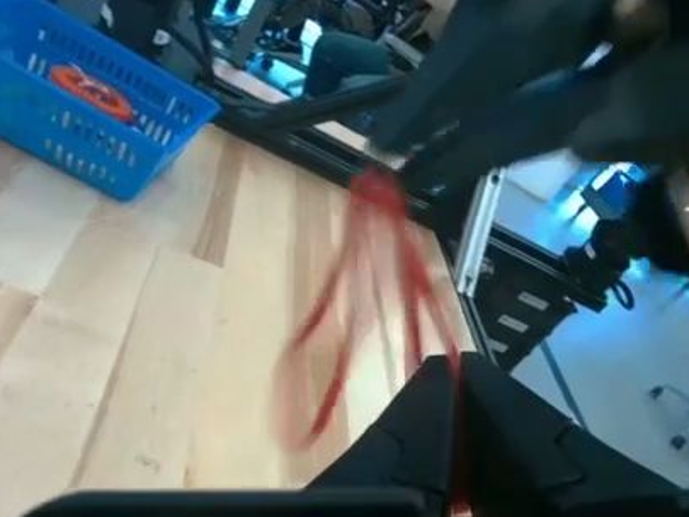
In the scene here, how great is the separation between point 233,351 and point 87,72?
0.854 ft

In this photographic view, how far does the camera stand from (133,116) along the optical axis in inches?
17.57

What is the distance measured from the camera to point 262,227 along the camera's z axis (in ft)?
1.501

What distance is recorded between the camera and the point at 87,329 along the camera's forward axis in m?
0.295

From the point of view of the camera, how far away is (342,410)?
1.114 ft

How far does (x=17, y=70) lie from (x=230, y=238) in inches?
6.31

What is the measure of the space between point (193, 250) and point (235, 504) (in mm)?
366

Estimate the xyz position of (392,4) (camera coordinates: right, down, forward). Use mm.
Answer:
(201, -1040, 2284)

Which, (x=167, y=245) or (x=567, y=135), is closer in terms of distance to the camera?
(x=567, y=135)

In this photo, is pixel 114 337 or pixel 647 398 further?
pixel 647 398

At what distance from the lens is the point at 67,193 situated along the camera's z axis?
1.216ft

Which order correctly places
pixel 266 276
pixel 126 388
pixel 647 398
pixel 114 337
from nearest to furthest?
pixel 126 388
pixel 114 337
pixel 266 276
pixel 647 398

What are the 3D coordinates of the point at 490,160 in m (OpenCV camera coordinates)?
(0.032, -0.021, 0.117)

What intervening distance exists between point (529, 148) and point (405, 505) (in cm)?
10.0

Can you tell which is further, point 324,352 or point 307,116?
point 307,116

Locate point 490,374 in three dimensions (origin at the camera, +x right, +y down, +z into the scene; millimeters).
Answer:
(25, 20, 91)

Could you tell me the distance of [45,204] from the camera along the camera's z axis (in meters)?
0.352

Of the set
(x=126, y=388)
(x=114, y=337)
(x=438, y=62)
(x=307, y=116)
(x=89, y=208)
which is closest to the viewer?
(x=438, y=62)

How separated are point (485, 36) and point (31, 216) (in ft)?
1.017

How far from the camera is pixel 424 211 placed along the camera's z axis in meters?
0.636

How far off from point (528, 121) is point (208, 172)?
398 millimetres

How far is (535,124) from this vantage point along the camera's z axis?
116 mm

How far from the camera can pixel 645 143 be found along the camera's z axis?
0.121 metres
